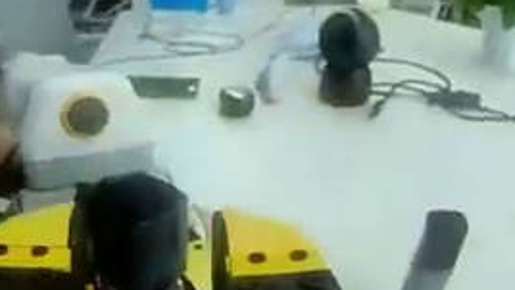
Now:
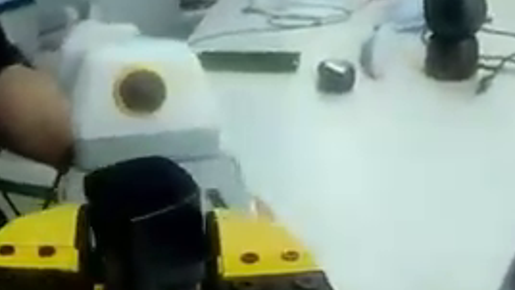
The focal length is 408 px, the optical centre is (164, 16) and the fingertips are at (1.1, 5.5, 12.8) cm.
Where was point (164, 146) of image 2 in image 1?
[106, 164]
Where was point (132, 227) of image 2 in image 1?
[129, 222]
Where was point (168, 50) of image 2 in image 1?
[110, 79]
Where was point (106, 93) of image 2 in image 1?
[55, 119]
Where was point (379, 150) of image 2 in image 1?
[281, 167]
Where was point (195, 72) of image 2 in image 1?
[132, 99]
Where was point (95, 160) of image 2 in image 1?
[44, 180]
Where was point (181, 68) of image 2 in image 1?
[121, 95]
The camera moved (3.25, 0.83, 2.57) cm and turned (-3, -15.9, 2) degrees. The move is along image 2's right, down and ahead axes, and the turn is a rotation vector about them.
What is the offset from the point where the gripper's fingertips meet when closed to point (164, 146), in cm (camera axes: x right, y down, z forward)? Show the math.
Match in image 1: (106, 164)
Lens distortion: small
With the camera's turn undone = (106, 164) rotated by (3, 15.9, -2) degrees = (225, 140)
Parallax in x = 225 - 164 = 61 px
Pixels from centre = 225 - 164 = 61 px
Depth = (focal length × move right - pixels from centre × move ahead) / parallax = (408 × 3.25 - 61 × 2.57) / 61 = (1326 - 156.77) / 61 = 1169.23 / 61 = 19.2 cm
Right of the camera ≈ 0.0 cm
Down from the camera ≈ 6.4 cm
Offset = (right, down, depth) - fingertips = (0.0, 6.4, 19.2) - (1.1, 5.5, 12.8) = (-1.1, 0.9, 6.4) cm
If I closed now, would that point be between the fingertips? no
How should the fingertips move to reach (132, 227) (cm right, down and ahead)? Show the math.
Match in image 1: (129, 222)
Lens distortion: significant, but it mostly cancels in the depth
With the camera's turn undone = (129, 222) rotated by (3, 15.9, -2) degrees = (250, 198)
Parallax in x = 250 - 132 = 118 px
Pixels from centre = 250 - 164 = 86 px
Depth = (focal length × move right - pixels from centre × move ahead) / parallax = (408 × 3.25 - 86 × 2.57) / 118 = (1326 - 221.02) / 118 = 1104.98 / 118 = 9.4 cm
Right of the camera ≈ -0.8 cm
Down from the camera ≈ 5.4 cm
Offset = (right, down, depth) - fingertips = (-0.8, 5.4, 9.4) - (1.1, 5.5, 12.8) = (-1.9, -0.1, -3.4) cm
If I closed now, would that point be between the fingertips? maybe
